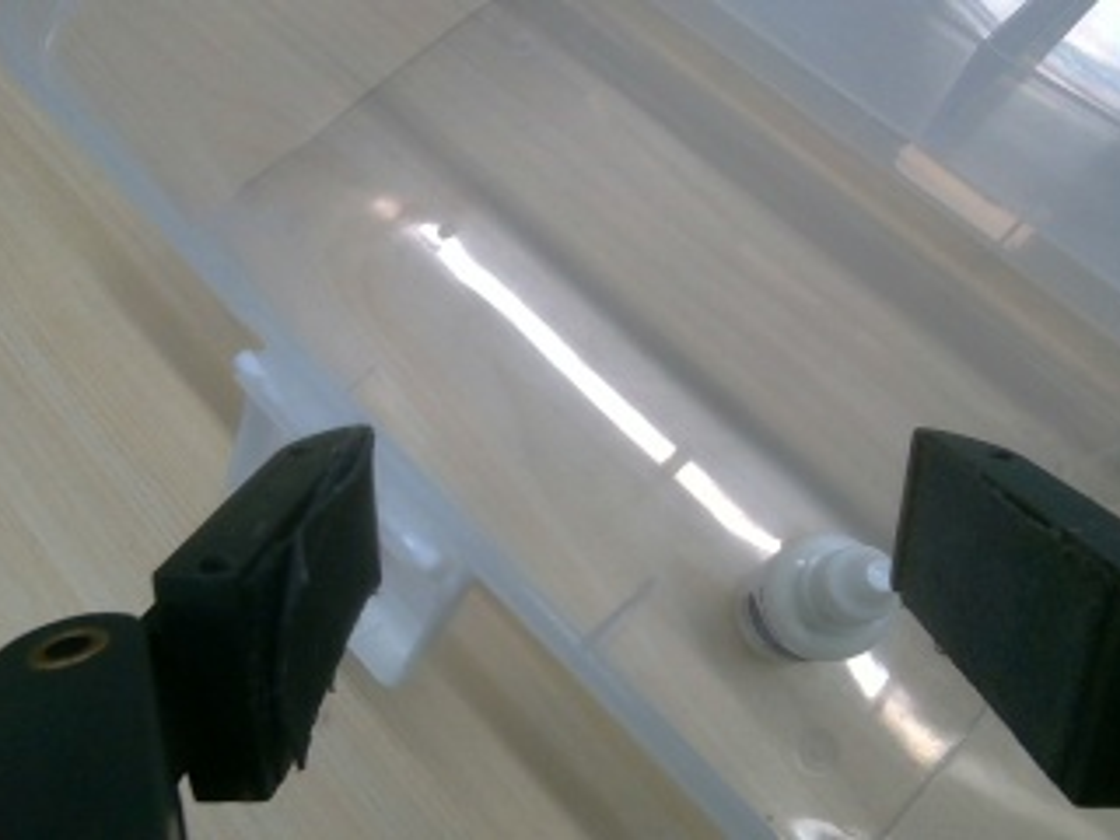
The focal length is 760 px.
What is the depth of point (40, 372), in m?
0.269
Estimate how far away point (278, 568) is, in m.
0.070
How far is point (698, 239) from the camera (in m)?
0.271
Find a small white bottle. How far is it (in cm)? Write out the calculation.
Pixel: (817, 607)
Endpoints: (819, 537), (819, 659)
Size in the image = 659 - 537 = 122 px
True size ≈ 2.9 cm
Depth = focal length × true size / size in the image = 760 × 2.9 / 122 = 18.1 cm
